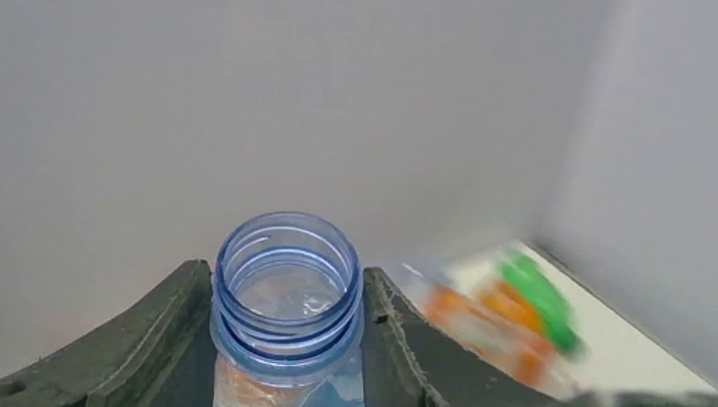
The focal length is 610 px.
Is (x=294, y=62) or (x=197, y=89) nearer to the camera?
(x=197, y=89)

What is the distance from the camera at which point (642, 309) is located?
954 millimetres

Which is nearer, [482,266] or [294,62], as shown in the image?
[294,62]

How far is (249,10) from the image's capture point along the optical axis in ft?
1.91

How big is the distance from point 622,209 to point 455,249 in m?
0.25

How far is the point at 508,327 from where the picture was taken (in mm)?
800

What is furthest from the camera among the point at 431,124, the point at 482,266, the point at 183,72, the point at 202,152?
the point at 482,266

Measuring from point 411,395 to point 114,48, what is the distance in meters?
0.54

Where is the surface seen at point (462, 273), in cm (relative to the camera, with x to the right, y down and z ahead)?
(16.0, 11.0, 97.1)

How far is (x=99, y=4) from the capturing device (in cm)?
50.5

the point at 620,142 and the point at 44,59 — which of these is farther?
the point at 620,142

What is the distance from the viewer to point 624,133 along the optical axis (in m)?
0.92

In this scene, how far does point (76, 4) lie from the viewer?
49.5 centimetres

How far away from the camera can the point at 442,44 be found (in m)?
0.74

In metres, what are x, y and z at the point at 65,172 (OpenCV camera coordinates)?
(-0.282, -0.030, 0.563)

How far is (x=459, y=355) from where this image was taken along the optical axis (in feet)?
0.29

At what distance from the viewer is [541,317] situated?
0.84 m

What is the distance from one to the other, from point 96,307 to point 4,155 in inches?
8.45

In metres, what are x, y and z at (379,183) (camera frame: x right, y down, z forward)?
(0.025, -0.026, 0.803)

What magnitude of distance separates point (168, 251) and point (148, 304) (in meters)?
0.60

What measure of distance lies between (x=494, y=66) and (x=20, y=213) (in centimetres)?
58.7

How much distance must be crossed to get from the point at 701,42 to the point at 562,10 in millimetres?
172

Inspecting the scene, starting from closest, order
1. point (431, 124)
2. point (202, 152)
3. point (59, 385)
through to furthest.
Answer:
point (59, 385) → point (202, 152) → point (431, 124)
